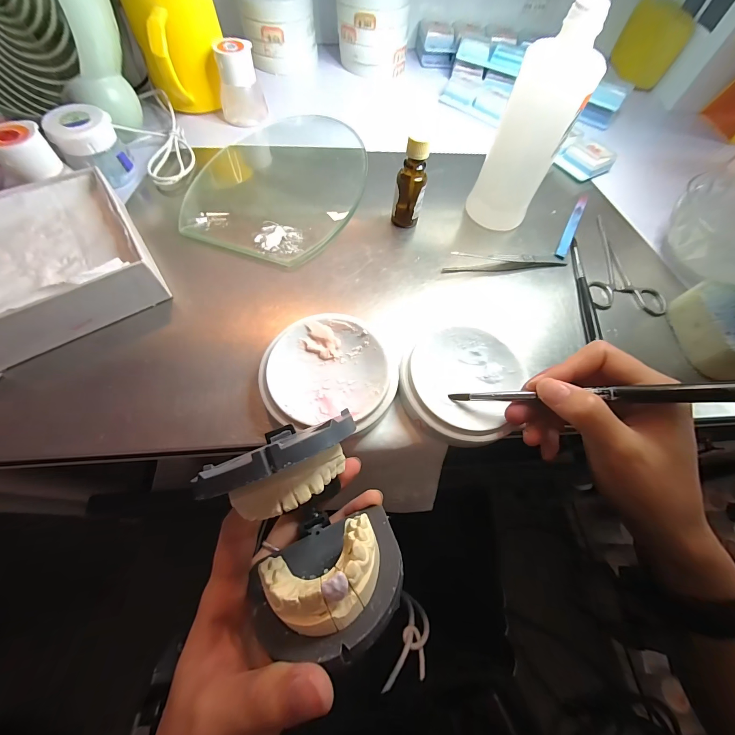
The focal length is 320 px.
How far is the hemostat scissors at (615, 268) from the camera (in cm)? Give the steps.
Edge pixels: (596, 220), (666, 309)
Actual size across the line of sight ≈ 10.9 cm
Size in the image = sqrt((666 - 596)^2 + (309 - 220)^2) = 113 px
Depth = focal length * actual size / size in the image = 320 * 10.9 / 113 = 30.9 cm
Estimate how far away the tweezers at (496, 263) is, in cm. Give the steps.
Edge pixels: (442, 268), (565, 266)
Actual size across the line of sight ≈ 11.3 cm
Size in the image = sqrt((565 - 442)^2 + (268 - 266)^2) = 123 px
Depth = focal length * actual size / size in the image = 320 * 11.3 / 123 = 29.4 cm
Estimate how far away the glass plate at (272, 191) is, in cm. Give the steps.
Edge pixels: (185, 194), (362, 193)
Actual size across the line of sight ≈ 18.4 cm
Size in the image = sqrt((362 - 185)^2 + (194 - 193)^2) = 177 px
Depth = focal length * actual size / size in the image = 320 * 18.4 / 177 = 33.3 cm
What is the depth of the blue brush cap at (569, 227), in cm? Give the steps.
Edge pixels: (585, 195), (558, 259)
Actual size across the line of sight ≈ 6.9 cm
Size in the image = sqrt((585 - 558)^2 + (259 - 195)^2) = 69 px
Depth = focal length * actual size / size in the image = 320 * 6.9 / 69 = 32.0 cm
